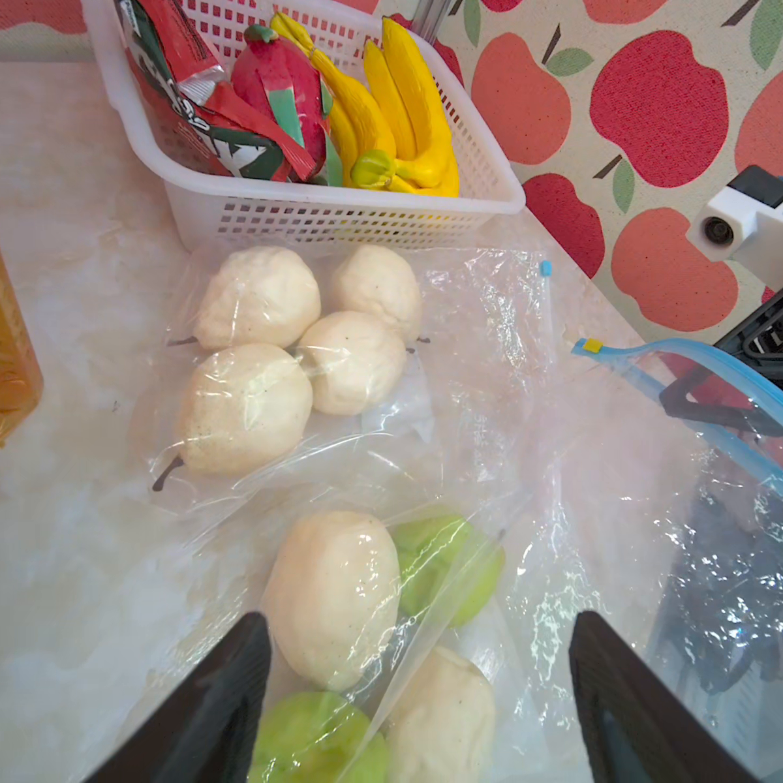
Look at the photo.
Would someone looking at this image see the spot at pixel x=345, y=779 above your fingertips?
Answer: no
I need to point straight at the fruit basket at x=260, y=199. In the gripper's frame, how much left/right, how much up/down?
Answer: 11.3 cm left / 5.7 cm up
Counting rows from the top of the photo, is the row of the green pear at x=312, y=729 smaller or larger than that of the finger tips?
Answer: larger
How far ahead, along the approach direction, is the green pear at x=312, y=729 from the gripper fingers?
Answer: ~5.5 cm
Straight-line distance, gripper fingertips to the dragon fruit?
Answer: ~42.1 cm
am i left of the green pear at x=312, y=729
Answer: no
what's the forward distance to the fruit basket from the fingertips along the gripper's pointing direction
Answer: ~26.3 cm
